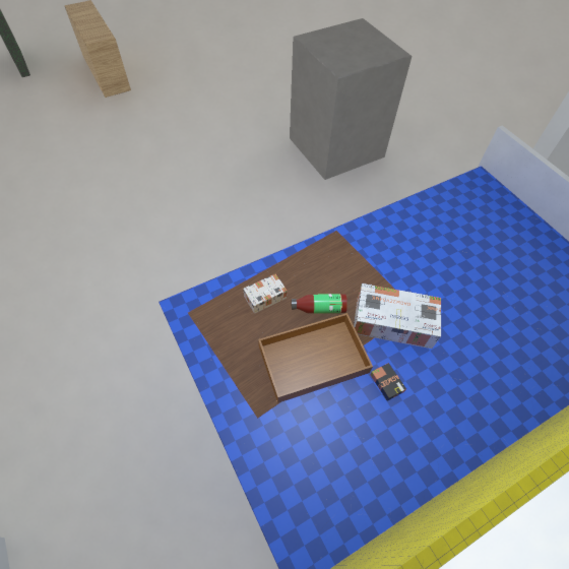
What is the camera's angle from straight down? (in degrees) 33 degrees
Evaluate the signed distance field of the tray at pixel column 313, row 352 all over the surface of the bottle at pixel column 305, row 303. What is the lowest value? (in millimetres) 14 millimetres
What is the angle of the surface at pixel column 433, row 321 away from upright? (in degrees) 90 degrees
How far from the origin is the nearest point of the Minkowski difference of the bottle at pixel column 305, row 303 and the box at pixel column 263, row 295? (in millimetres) 24 millimetres
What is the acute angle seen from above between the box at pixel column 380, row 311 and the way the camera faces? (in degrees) 80 degrees
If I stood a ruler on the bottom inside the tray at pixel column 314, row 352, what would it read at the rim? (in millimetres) 40 millimetres
